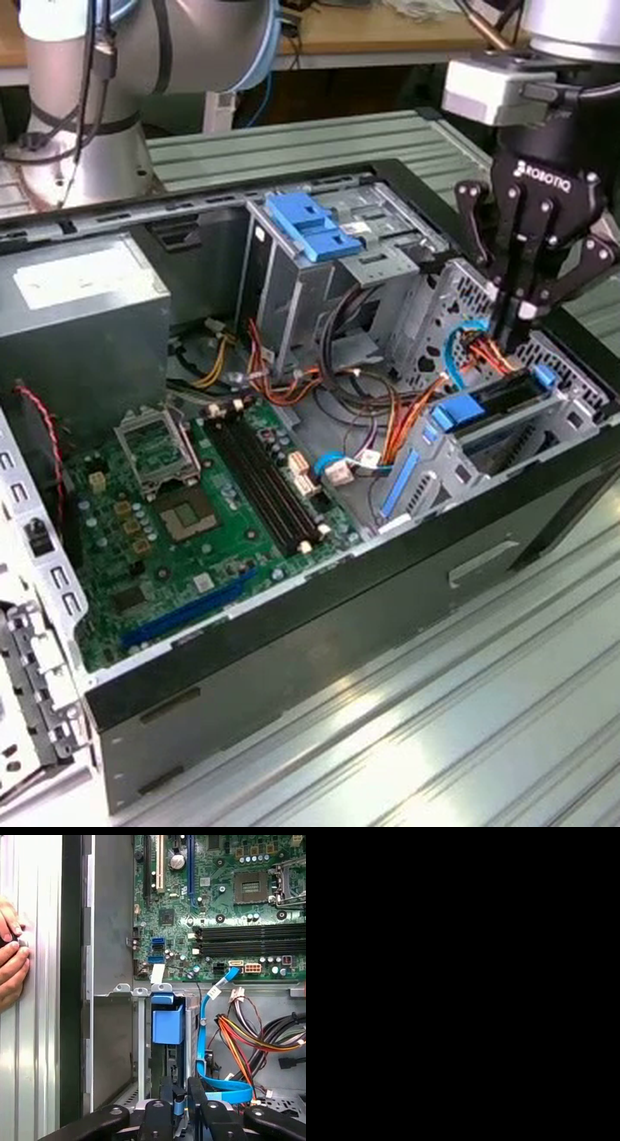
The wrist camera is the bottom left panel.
1. Is the separation between the ribbed table near x=29, y=1026 and the camera under 600 mm? Answer yes or no.
Yes
2. Does the camera see the disk near x=168, y=1055 at a greater distance than the green motherboard near x=233, y=905? Answer yes or no.
No
3. How far are the green motherboard near x=233, y=905 and the ribbed table near x=29, y=1026 from each other?
374 mm
4. Depth reading at pixel x=265, y=1000?
323 mm
5. Depth reading at pixel x=302, y=882?
306 mm
6. quick q: pixel x=282, y=856 under 170 mm from the cam? Answer yes or no.
No
7. Along the viewing direction, how far away is pixel x=197, y=879?
343 mm
8. Is the distance from the camera to pixel x=134, y=1018 smaller than the distance from the camera to pixel x=85, y=926? Answer yes or no.
No
